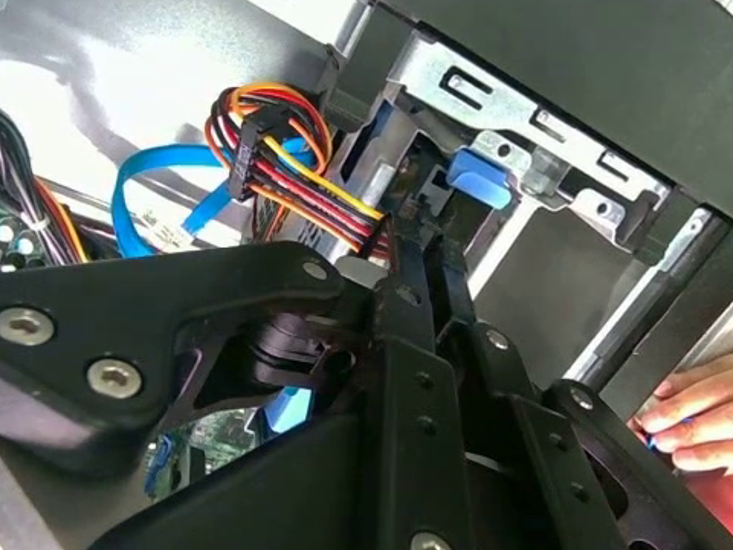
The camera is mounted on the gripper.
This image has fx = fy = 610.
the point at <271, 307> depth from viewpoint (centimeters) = 10.3
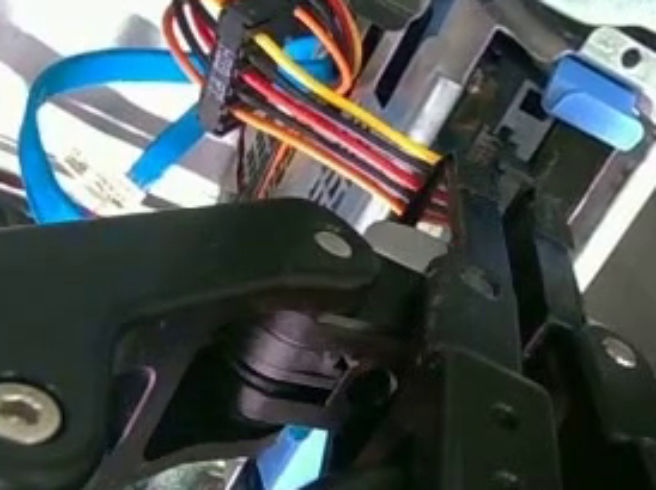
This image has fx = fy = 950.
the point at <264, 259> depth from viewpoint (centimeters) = 10.7
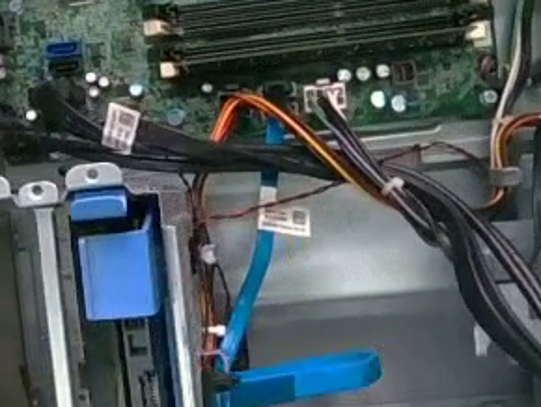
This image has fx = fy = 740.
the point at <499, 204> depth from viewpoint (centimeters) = 33.6
